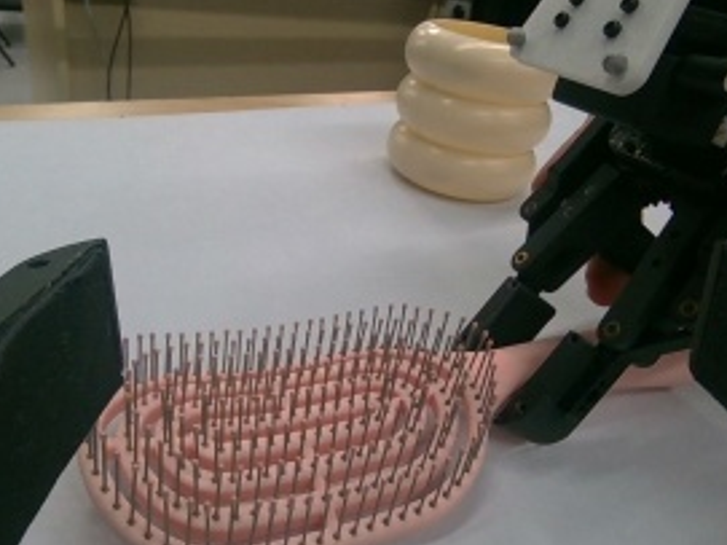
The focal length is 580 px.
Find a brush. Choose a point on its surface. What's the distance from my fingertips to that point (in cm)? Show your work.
Where the fingertips would meet: pixel (395, 260), depth ≈ 11.2 cm
Brush: pixel (283, 452), depth ≈ 16.7 cm
Forward = object depth - fingertip depth = 16.7 - 11.2 = 5.5 cm
Right of the fingertips ≈ -2.7 cm
Down from the fingertips ≈ 5.6 cm
Straight-line distance = √(forward² + right² + down²) = √(5.5² + (-2.7)² + 5.6²) = 8.3 cm
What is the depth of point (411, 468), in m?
0.17
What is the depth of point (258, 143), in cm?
42.4
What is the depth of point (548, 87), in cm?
35.2
